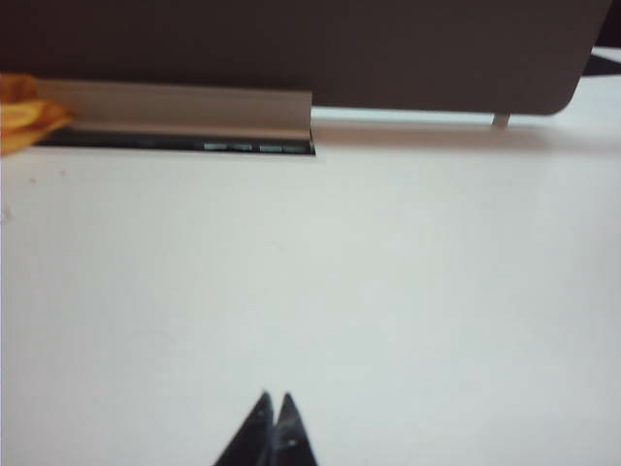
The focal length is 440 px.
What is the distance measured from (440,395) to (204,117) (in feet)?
1.64

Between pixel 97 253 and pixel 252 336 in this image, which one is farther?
pixel 97 253

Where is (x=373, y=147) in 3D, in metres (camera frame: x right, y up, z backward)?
(0.076, 0.122, -0.618)

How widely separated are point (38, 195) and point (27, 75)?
253mm

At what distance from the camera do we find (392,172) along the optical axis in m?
0.56

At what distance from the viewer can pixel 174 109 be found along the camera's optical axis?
2.037 ft

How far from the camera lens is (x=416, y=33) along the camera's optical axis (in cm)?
61.9

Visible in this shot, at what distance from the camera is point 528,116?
77.5 centimetres

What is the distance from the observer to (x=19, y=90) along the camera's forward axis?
1.927 ft

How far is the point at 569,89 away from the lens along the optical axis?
69.2 centimetres

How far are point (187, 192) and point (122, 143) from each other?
161 millimetres

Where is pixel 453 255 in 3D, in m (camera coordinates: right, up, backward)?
(0.127, -0.020, -0.417)

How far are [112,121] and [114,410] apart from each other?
0.47 m

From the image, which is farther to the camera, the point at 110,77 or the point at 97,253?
the point at 110,77

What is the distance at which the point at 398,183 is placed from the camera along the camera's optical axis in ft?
1.75

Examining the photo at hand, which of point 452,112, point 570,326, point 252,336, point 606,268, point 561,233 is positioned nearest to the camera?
point 252,336

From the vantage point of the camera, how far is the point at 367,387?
0.29 meters
